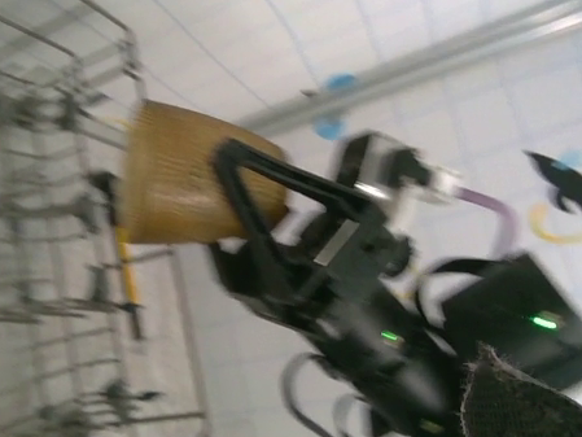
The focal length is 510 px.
Check whether the amber-brown textured tumbler at (182, 179) lies right of the TCP. Answer: no
Does the TCP fall short of the amber-brown textured tumbler at (182, 179) after 9in along its heading? Answer: no
